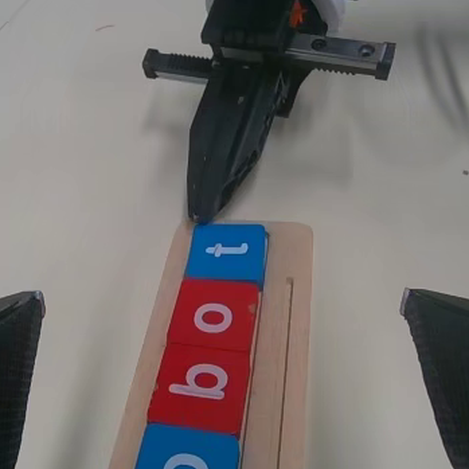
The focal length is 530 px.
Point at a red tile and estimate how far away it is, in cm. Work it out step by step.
Location: (200, 391)
Edge pixels: (157, 381), (246, 395)
Size in pixels = sqrt((246 - 157)^2 + (395 - 381)^2) = 90 px
Actual size: about 3.2 cm
Depth = focal length * actual size / size in pixels = 530 * 3.2 / 90 = 18.8 cm
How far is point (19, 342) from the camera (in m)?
0.089
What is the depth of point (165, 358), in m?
0.196
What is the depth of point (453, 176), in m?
0.253
